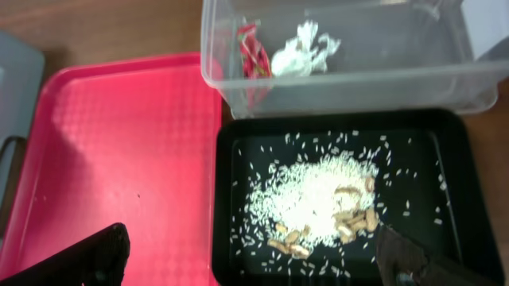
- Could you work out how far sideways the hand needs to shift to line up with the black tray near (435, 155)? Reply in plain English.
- Measured left/right from the fingertips, the black tray near (435, 155) sits 21.4 cm to the right.
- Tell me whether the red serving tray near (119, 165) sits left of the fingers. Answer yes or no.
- yes
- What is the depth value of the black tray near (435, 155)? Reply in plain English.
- From the viewpoint of this photo, the black tray near (435, 155) is 30.0 cm away.
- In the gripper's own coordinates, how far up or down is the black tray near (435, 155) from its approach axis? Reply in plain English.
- For the arm to point straight at the black tray near (435, 155), its up/down shift in the gripper frame is 6.7 cm down.
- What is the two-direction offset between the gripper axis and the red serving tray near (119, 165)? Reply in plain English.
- In the tool frame, pointing the fingers straight at the red serving tray near (119, 165) calls for a shift of 18.8 cm to the left and 10.9 cm down.
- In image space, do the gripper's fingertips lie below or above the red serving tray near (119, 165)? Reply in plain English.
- In the photo, the gripper's fingertips are below the red serving tray near (119, 165).
